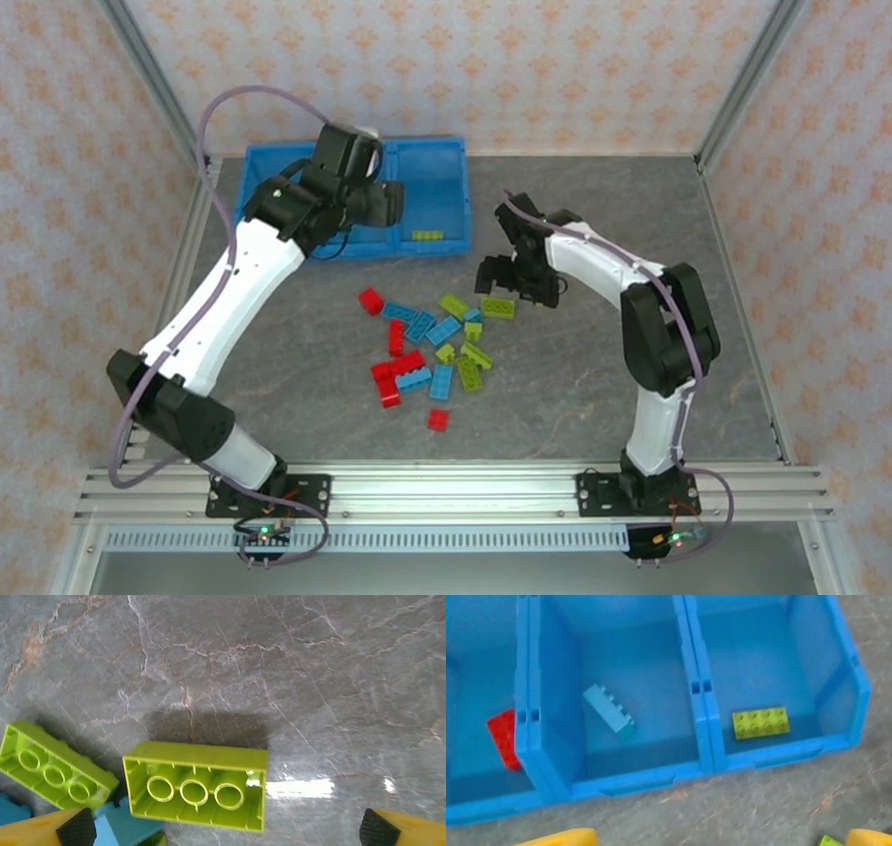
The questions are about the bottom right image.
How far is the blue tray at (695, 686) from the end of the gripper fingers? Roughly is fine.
0.23 metres.

